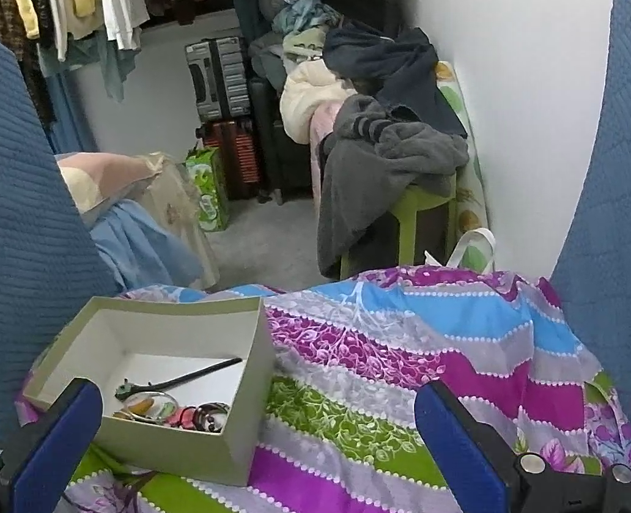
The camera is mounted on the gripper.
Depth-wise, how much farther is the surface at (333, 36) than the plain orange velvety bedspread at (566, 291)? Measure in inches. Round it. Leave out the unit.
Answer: No plain orange velvety bedspread visible.
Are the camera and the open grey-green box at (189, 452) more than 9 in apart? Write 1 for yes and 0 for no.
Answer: 1
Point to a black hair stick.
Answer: (197, 373)
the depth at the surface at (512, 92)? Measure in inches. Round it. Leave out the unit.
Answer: 28
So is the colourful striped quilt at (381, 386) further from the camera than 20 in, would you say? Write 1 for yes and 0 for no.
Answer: 0
